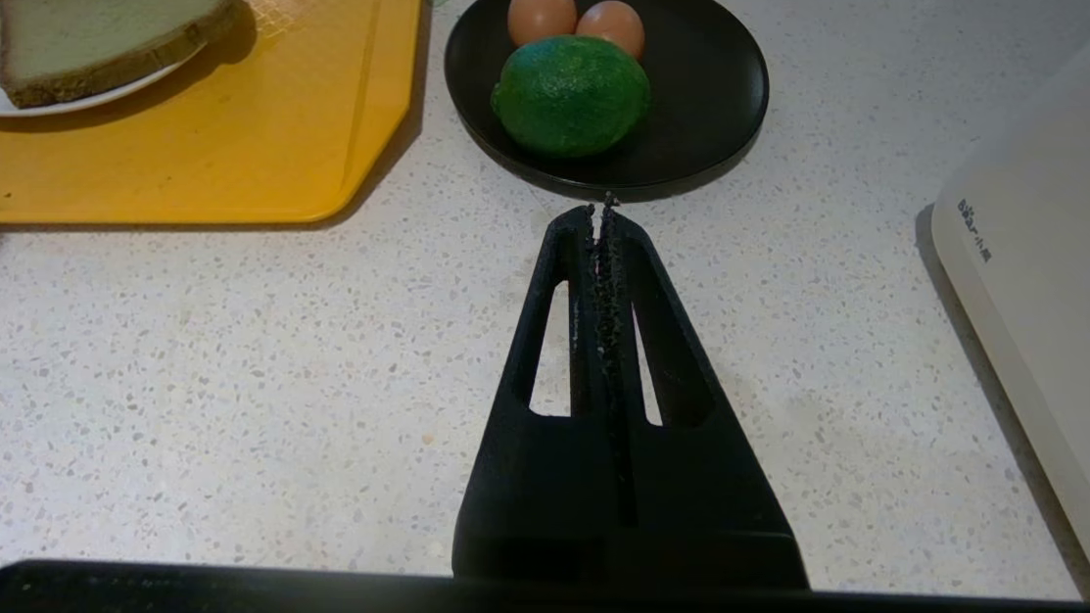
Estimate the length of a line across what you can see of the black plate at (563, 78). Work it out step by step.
Real size ≈ 19.9 cm
Edge pixels: (446, 78), (768, 78)
Apparent size = 768 - 446 = 322 px
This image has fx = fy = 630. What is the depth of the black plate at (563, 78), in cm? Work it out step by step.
Depth = focal length * real size / apparent size = 630 * 19.9 / 322 = 38.9 cm
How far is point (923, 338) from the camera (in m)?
0.324
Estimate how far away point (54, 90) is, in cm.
34.6
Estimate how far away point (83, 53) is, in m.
0.355
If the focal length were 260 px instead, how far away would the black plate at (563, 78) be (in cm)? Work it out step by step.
Depth = focal length * real size / apparent size = 260 * 19.9 / 322 = 16.1 cm
